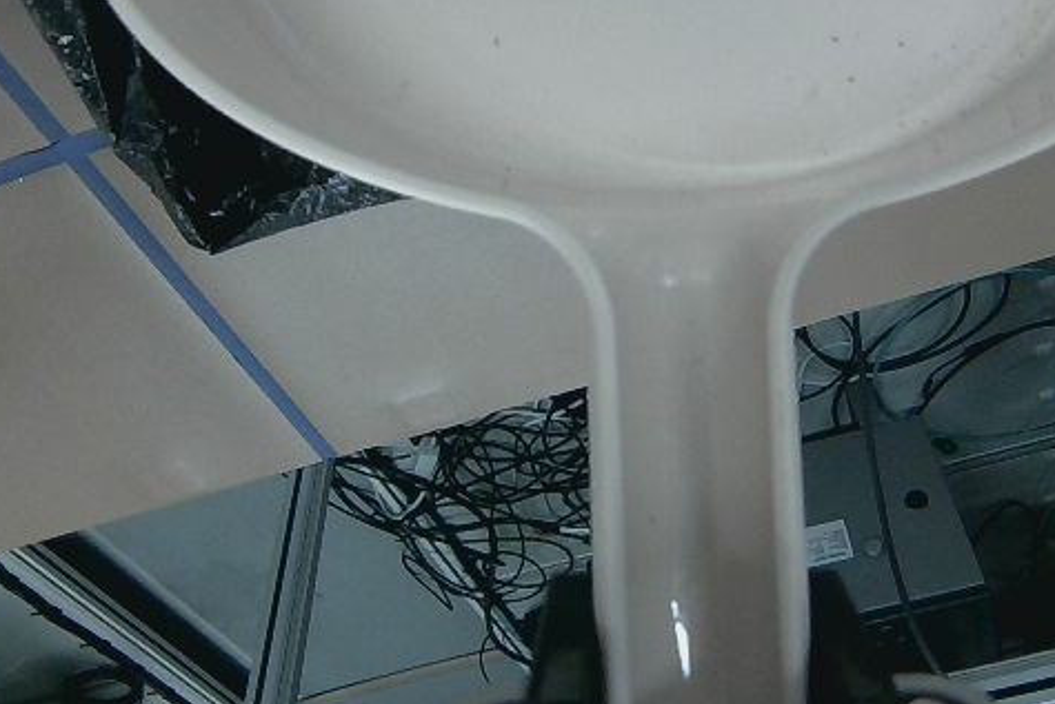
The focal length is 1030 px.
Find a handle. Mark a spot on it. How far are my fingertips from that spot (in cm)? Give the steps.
Where the fingertips would meet: at (693, 641), depth: about 16.0 cm
Handle: at (696, 485), depth: about 14.2 cm
Forward = object depth - fingertip depth = 14.2 - 16.0 = -1.8 cm
Right of the fingertips: about -0.1 cm
Down from the fingertips: about -2.8 cm
Total distance = sqrt(forward^2 + right^2 + down^2) = sqrt((-1.8)^2 + (-0.1)^2 + (-2.8)^2) = 3.3 cm
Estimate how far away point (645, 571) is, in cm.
13.9
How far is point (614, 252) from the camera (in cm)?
15.3
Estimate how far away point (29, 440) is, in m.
0.556
